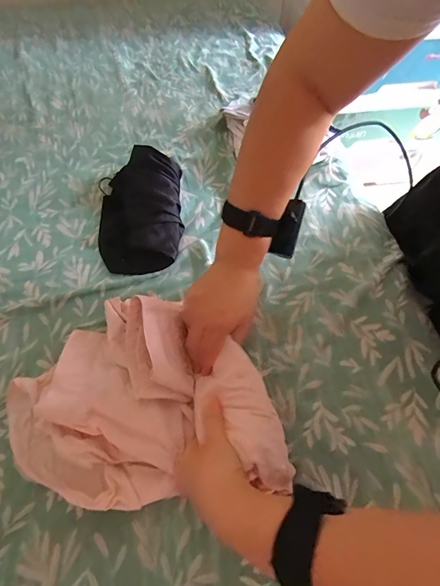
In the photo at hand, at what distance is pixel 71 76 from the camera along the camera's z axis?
752 millimetres

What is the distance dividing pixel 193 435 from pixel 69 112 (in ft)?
2.236

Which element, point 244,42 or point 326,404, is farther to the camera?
point 244,42

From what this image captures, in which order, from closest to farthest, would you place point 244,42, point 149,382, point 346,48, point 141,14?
1. point 346,48
2. point 149,382
3. point 244,42
4. point 141,14

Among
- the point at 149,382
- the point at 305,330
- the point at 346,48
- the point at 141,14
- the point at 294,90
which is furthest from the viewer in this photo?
the point at 141,14

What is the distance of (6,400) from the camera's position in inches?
16.25

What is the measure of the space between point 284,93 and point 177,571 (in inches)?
18.61

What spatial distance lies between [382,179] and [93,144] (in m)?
1.239

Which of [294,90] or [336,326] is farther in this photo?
[336,326]

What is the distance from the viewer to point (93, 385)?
37.8 cm

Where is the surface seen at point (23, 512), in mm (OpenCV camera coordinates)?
(-204, 225, 359)

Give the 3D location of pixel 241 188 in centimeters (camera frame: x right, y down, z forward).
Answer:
(2.3, -11.7, 37.1)

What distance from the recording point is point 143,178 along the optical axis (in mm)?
541

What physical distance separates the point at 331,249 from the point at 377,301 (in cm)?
10.1

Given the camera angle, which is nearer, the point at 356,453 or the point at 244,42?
the point at 356,453

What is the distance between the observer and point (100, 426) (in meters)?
0.354

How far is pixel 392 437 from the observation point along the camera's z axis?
42.1 cm

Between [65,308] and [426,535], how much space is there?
0.434m

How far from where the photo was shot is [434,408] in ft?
1.444

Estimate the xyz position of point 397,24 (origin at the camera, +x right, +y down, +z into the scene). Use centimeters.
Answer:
(12.2, -18.7, 23.2)

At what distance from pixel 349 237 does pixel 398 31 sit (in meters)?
0.338

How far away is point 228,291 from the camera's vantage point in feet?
1.287

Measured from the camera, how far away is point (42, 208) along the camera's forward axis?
57.0 cm
